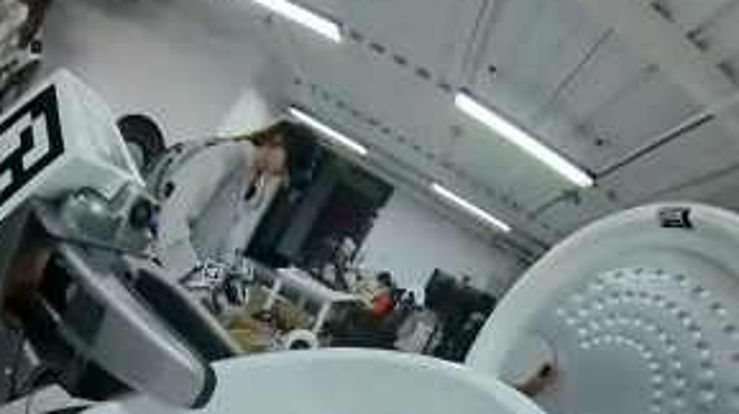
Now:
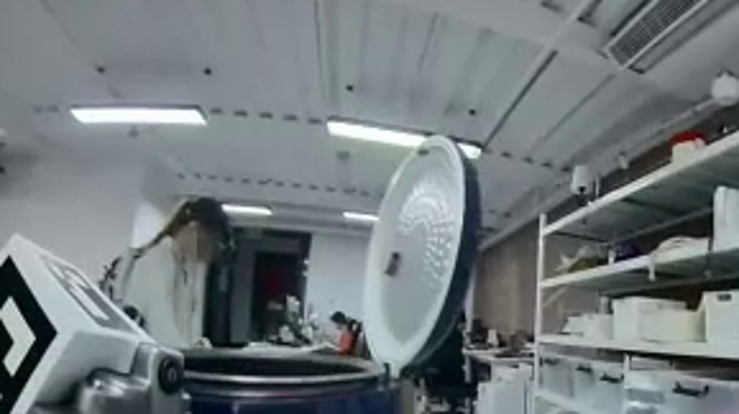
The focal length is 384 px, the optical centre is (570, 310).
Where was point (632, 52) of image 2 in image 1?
out of view
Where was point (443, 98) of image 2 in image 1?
[579, 116]
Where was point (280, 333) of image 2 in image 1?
[323, 268]
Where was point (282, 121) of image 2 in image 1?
[413, 72]
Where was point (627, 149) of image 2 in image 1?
hidden
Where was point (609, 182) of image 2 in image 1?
hidden
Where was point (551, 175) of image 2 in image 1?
hidden
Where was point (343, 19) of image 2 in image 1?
out of view
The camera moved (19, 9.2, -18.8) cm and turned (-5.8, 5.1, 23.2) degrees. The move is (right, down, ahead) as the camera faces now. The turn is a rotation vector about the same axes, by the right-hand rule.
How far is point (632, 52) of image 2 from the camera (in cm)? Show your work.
In image 1: out of view, so can't triangulate
Depth by eye ≈ 186.0 cm
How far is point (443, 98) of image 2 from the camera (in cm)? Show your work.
In image 1: (579, 116)
Lens distortion: too large to triangulate
Depth by eye ≈ 276.1 cm
